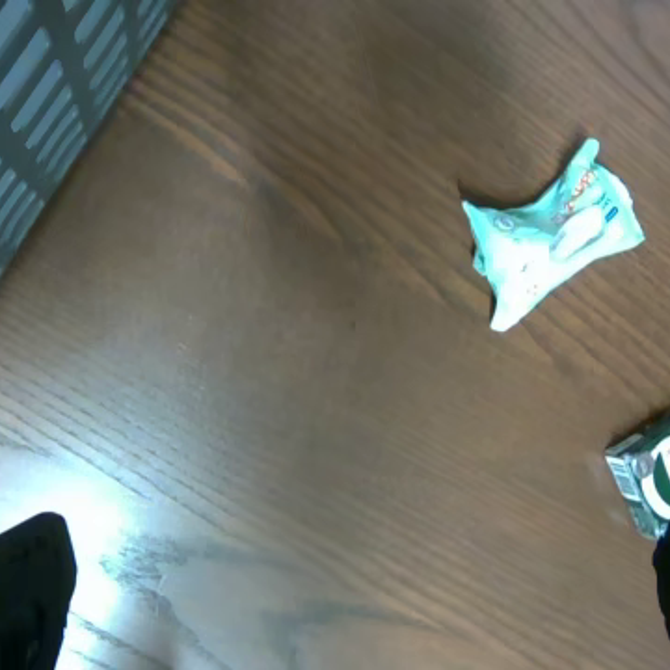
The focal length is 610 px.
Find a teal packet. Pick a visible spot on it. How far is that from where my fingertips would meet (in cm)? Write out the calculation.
Where the fingertips would meet: at (354, 550), depth ≈ 9.5 cm
Teal packet: at (544, 239), depth ≈ 35.3 cm
Forward = object depth − fingertip depth = 35.3 − 9.5 = 25.8 cm
Right of the fingertips ≈ 10.8 cm
Down from the fingertips ≈ -9.1 cm
Total distance = √(forward² + right² + down²) = √(25.8² + 10.8² + (-9.1)²) = 29.4 cm
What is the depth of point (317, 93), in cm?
35.8
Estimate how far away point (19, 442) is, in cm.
32.1
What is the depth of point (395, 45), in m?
0.37
